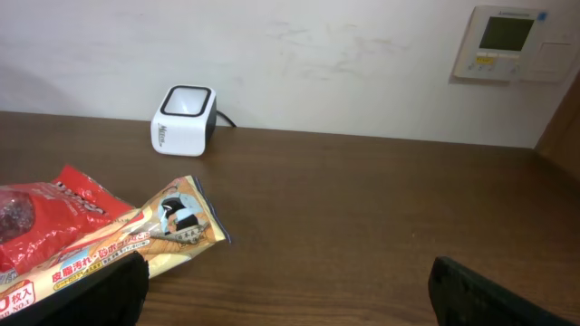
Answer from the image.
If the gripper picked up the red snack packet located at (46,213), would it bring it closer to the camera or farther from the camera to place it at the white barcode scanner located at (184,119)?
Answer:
farther
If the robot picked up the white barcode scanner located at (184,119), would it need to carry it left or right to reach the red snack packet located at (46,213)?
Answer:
left
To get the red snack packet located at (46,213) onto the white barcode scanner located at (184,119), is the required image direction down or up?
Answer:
up
